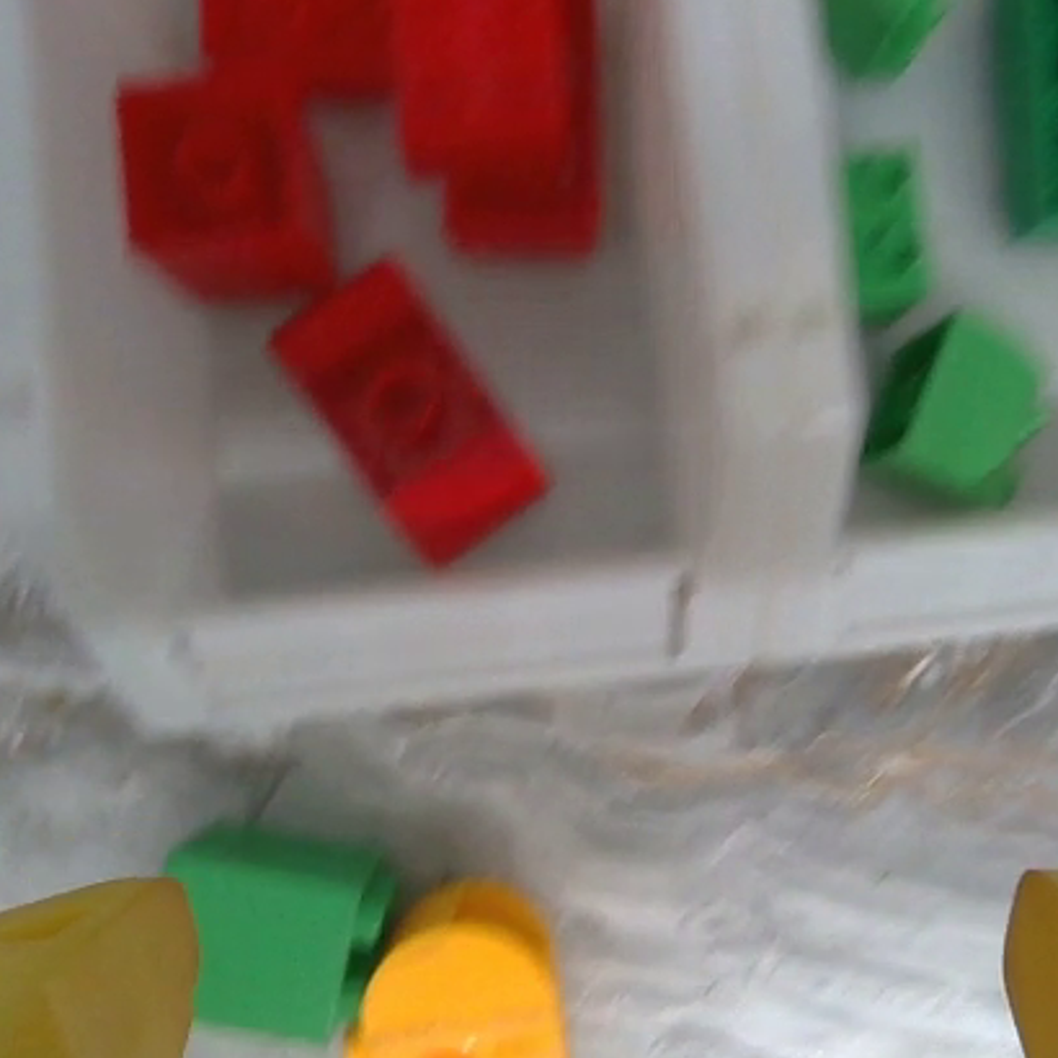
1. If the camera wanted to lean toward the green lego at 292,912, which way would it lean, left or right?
Left
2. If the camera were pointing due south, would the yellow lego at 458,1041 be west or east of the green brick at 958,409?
East
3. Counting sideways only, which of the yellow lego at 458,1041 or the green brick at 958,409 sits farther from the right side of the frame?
The yellow lego
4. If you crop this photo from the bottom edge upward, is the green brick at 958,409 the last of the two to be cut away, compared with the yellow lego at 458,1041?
Yes
